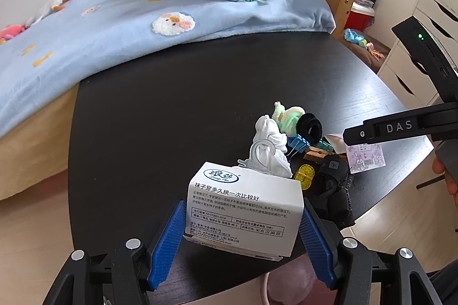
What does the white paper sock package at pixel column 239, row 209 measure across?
Approximately 6.4 cm.
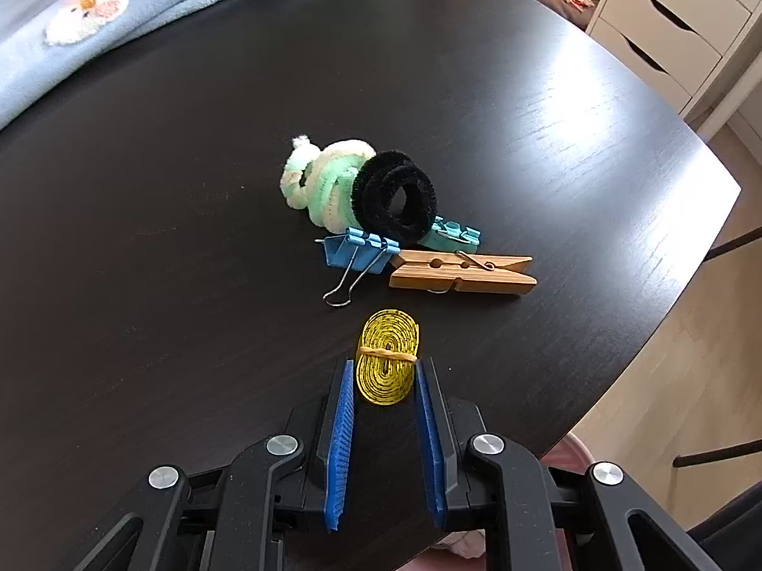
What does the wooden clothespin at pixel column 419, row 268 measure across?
Approximately 1.5 cm.
